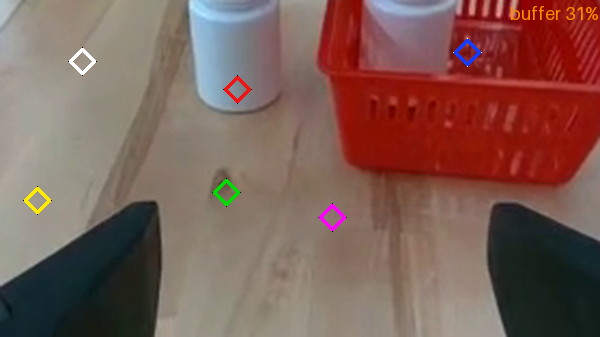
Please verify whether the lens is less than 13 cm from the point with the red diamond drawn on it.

nope

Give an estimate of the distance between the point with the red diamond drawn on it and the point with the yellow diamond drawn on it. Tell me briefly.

approx 9.7 cm

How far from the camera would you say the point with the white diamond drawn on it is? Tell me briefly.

About 35.4 cm.

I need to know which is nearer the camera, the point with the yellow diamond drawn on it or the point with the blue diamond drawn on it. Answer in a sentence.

The point with the yellow diamond drawn on it, I think.

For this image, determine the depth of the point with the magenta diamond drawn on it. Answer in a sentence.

I'd say 27.1 cm.

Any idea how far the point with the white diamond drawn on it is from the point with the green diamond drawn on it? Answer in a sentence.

It comes to 12.9 cm.

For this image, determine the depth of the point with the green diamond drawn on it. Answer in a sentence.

The depth is 28.1 cm.

